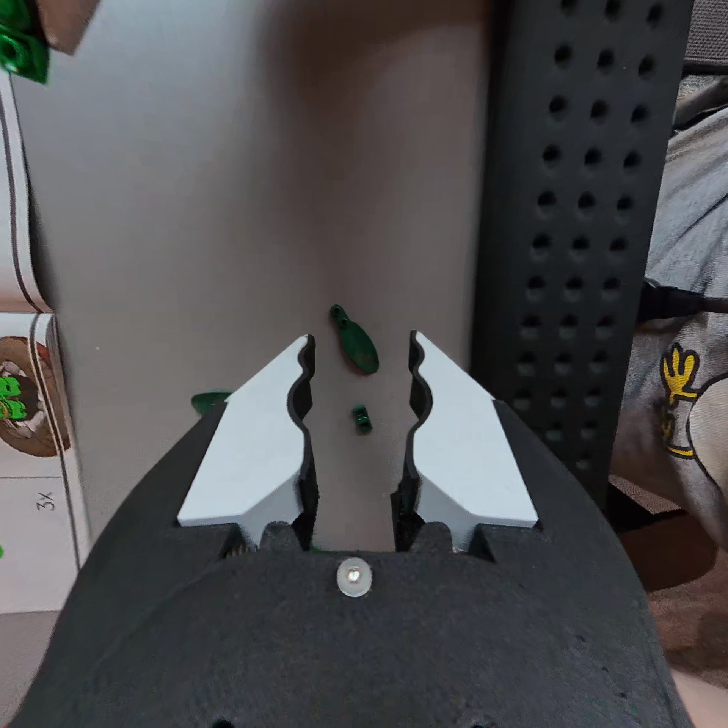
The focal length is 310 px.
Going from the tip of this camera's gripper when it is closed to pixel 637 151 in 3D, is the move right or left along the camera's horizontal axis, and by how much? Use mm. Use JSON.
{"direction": "right", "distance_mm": 145}

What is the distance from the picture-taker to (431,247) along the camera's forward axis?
181 millimetres

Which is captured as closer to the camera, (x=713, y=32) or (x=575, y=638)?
(x=575, y=638)

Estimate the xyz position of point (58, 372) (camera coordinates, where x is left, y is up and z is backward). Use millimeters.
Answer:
(172, -5, -172)

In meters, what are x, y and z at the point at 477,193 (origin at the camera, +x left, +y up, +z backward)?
(-0.066, 0.099, -0.178)

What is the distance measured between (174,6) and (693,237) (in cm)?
31.7

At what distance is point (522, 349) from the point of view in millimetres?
178

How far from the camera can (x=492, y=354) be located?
18.0 cm

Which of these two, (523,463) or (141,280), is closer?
(523,463)

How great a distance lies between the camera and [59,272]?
0.538 ft

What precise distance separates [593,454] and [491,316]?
116mm

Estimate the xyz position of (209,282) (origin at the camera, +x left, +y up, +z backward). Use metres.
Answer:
(0.087, 0.046, -0.173)

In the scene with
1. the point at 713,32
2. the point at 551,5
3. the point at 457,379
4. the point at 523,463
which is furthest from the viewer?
the point at 713,32

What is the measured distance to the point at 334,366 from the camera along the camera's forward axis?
0.624 ft

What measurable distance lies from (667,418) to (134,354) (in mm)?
338

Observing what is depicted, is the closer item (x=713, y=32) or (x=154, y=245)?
(x=154, y=245)

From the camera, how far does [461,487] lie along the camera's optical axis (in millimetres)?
68

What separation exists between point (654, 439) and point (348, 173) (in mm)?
272

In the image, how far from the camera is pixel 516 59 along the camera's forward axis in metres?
0.15

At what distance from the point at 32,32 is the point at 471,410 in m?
0.14

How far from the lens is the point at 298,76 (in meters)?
0.16

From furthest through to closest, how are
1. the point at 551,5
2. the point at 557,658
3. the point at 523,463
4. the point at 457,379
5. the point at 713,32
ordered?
1. the point at 713,32
2. the point at 551,5
3. the point at 457,379
4. the point at 523,463
5. the point at 557,658

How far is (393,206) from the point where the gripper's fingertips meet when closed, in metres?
0.08

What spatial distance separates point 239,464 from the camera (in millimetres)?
74

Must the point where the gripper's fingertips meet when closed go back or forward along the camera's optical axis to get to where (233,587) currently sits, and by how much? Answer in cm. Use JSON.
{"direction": "back", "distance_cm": 10.4}

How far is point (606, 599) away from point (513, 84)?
0.683 feet

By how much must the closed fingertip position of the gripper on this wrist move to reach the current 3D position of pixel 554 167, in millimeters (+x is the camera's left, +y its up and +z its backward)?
(-99, 88, -6)
